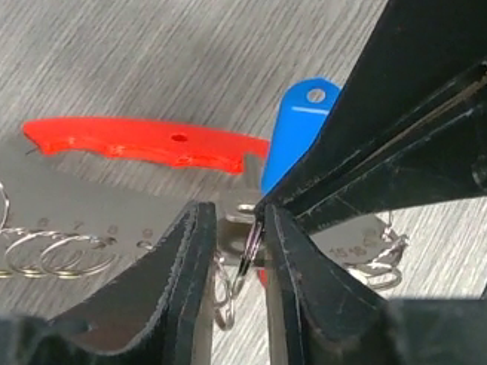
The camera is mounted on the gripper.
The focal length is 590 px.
If a cover slid in from the right edge of the image, would the blue-headed key seen at <297, 128> be hidden before or after the long curved red tag seen at <146, 140>? Format: JSON
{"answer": "before"}
When passing the blue-headed key seen at <297, 128> over to the long curved red tag seen at <146, 140>, does the object travel leftward in the photo? Format: JSON
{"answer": "yes"}
